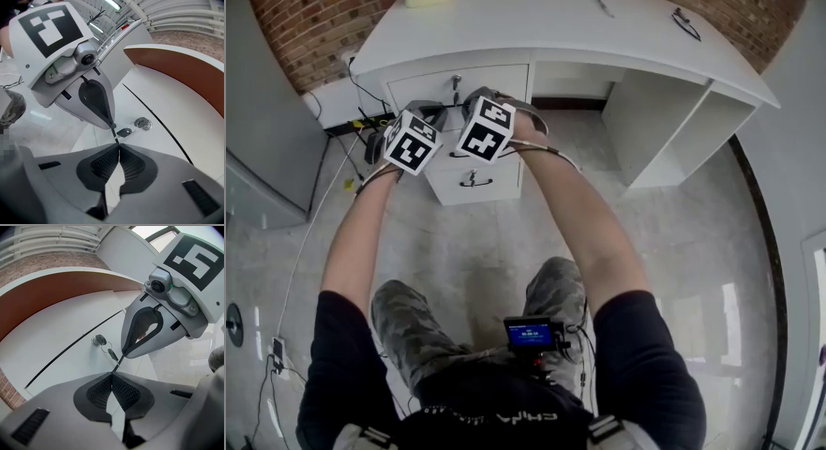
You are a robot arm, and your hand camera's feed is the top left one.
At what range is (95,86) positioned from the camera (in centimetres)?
12.1

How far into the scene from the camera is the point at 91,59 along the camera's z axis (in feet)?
0.265

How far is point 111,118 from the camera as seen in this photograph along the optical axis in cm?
13.8

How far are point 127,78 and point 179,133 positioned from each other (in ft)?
0.659

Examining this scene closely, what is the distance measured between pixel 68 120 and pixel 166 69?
2.971 ft

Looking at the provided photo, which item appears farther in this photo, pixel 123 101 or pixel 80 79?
pixel 123 101

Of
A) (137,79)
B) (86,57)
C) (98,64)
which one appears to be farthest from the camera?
(98,64)

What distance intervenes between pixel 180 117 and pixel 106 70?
3.306 feet

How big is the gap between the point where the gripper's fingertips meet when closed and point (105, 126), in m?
0.037

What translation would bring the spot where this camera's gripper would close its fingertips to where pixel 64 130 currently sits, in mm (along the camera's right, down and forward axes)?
(-505, 136, 510)

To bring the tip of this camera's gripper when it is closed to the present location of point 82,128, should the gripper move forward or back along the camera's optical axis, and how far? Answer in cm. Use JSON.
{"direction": "forward", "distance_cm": 66.5}

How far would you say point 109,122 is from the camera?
0.447ft

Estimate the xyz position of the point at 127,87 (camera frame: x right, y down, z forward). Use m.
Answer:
(0.046, -0.078, 0.197)

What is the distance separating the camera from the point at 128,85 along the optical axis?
191 mm

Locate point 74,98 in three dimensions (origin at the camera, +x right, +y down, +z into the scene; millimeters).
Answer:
(-55, -20, 93)

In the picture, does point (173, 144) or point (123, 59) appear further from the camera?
point (123, 59)

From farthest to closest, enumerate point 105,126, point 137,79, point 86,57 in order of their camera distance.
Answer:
point 137,79
point 105,126
point 86,57

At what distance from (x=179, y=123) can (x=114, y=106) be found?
0.128 metres

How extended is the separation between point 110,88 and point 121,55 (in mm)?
956

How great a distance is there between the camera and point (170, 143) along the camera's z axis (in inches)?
3.24

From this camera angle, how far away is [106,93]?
0.429 ft

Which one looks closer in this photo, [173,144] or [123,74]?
[173,144]

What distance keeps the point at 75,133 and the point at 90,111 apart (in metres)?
0.716

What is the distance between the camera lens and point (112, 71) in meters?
0.886

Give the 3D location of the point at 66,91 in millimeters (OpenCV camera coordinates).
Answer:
(-65, -29, 85)

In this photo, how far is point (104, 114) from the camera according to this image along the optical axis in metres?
0.136

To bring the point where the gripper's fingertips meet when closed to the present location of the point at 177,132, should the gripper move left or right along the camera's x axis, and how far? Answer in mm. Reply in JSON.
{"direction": "right", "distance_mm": 100}
